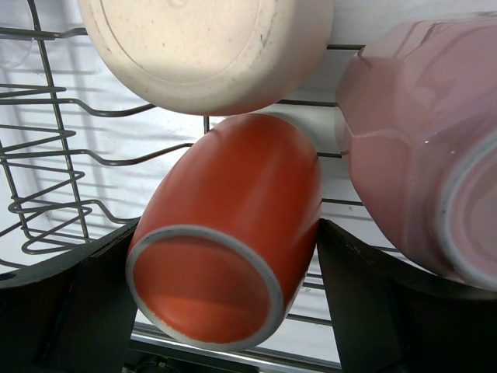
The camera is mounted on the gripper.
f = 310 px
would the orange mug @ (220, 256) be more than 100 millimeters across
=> no
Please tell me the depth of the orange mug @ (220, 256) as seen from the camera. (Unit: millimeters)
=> 90 millimeters
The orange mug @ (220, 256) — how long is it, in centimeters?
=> 10.3 centimeters
